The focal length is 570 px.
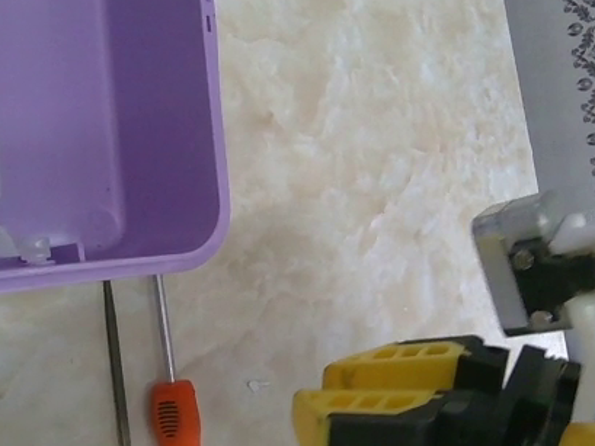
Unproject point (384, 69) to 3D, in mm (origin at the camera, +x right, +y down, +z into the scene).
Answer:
(65, -115, 435)

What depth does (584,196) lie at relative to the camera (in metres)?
0.649

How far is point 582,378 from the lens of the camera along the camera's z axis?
16.9 centimetres

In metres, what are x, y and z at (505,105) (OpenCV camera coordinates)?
(0.206, -0.117, 0.583)

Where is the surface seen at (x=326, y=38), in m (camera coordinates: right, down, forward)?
(0.019, -0.124, 0.388)

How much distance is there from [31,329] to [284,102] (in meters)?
0.199

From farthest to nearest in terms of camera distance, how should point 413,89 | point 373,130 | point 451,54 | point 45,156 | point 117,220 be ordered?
point 451,54 > point 413,89 > point 373,130 > point 117,220 > point 45,156

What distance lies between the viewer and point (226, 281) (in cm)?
30.6

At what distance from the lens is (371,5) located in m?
0.431

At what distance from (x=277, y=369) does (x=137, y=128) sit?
0.515ft

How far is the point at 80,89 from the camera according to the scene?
0.842 feet

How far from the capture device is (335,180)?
380 millimetres

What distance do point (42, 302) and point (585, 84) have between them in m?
0.597

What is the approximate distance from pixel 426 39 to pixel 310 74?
0.522 ft

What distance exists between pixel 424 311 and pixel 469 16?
0.287 m

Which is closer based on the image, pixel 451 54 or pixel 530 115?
pixel 451 54

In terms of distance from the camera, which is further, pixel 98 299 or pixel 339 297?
pixel 339 297

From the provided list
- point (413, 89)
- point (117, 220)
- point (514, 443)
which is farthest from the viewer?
point (413, 89)

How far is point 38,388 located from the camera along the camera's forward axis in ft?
0.751

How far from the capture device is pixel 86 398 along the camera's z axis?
24.3 centimetres

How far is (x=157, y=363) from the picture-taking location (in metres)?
0.271

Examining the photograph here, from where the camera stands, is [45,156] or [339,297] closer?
[45,156]

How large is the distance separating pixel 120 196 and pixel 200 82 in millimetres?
75
